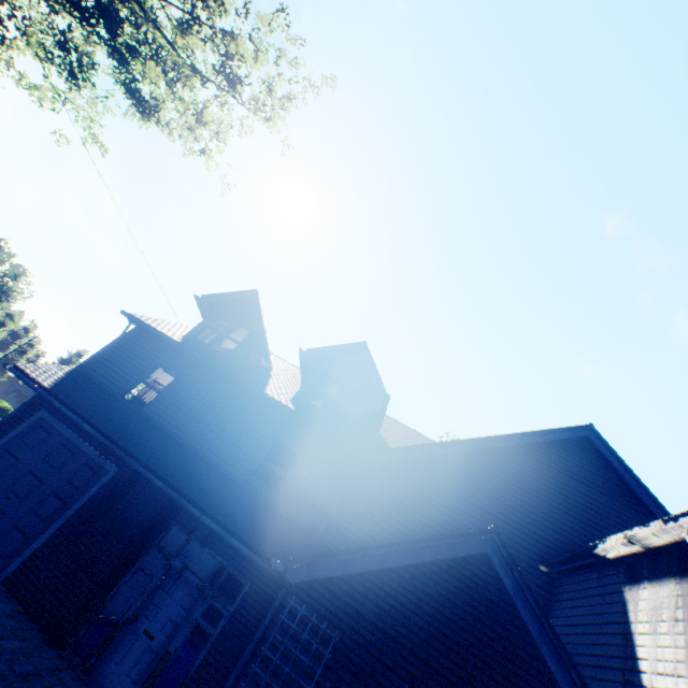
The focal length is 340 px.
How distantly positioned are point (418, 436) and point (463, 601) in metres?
9.48

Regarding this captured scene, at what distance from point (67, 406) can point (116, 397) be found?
5.24 ft

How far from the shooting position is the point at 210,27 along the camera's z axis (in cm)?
1320

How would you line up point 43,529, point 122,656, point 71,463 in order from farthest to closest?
1. point 71,463
2. point 43,529
3. point 122,656

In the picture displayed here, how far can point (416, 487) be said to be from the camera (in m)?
9.53

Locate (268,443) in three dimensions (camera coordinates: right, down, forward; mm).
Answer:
(-2234, 2931, 10141)

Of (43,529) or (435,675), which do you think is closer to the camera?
(435,675)

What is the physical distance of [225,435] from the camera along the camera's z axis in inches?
401

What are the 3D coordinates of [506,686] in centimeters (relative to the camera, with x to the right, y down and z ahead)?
(248, 522, 524)

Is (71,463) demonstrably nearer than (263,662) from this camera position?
No

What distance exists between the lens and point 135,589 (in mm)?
10758

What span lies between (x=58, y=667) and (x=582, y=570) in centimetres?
1067

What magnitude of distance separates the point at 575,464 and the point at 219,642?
10289 mm

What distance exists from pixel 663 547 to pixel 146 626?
33.0 feet

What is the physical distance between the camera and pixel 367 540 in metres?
8.64

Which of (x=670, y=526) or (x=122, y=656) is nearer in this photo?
(x=670, y=526)

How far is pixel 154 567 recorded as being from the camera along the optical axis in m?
11.1

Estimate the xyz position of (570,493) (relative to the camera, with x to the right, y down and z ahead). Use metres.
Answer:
(6.34, 4.20, 9.63)

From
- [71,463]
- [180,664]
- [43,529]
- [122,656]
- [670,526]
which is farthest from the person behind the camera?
[180,664]

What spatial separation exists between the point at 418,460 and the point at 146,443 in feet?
24.7

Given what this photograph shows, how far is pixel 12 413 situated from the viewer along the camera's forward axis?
10219 mm

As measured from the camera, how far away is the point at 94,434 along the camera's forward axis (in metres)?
8.58

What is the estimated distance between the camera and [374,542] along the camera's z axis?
28.3 ft
